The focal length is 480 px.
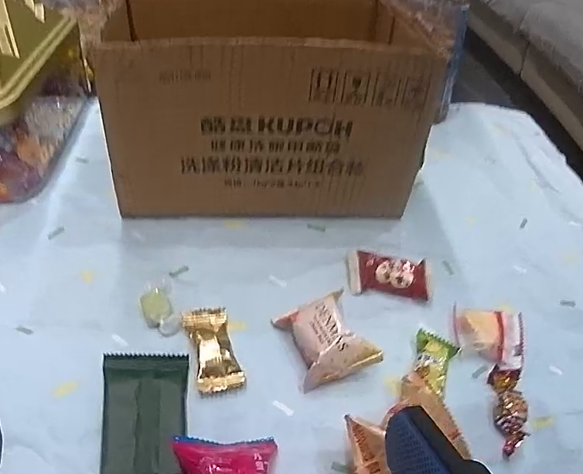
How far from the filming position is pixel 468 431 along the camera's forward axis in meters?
0.267

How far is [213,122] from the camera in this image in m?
0.308

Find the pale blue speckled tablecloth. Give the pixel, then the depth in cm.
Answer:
[547,183], 46.4 cm

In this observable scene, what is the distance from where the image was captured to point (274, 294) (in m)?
0.327

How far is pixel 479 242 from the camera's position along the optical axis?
0.388 m

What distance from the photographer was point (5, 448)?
221 millimetres

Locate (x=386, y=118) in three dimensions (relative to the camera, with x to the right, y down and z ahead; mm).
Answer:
(67, -81, 319)

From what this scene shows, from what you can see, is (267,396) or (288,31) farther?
(288,31)

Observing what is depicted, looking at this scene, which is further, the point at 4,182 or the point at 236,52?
the point at 4,182

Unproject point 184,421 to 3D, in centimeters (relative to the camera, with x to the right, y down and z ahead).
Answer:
(-5.8, 10.5, 25.0)

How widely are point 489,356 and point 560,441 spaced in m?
0.081

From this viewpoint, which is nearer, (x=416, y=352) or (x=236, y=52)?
(x=236, y=52)

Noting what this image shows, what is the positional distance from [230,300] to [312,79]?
15.7cm

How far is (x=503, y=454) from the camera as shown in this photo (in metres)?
0.257

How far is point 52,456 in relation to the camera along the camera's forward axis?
22.4cm

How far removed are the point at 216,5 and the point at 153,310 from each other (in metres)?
0.268

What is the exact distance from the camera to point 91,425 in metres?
0.242

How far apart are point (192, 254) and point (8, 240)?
15.3 centimetres
